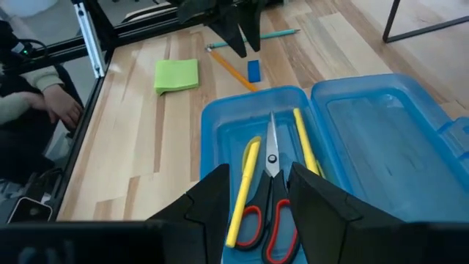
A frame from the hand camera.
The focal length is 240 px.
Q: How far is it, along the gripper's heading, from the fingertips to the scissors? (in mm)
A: 144
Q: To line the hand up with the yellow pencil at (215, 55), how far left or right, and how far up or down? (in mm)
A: 54 left and 34 up
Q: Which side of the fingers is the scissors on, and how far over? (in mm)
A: 29 right
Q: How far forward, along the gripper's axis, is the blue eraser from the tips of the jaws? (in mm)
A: 349
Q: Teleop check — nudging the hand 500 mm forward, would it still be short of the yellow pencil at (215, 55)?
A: nope
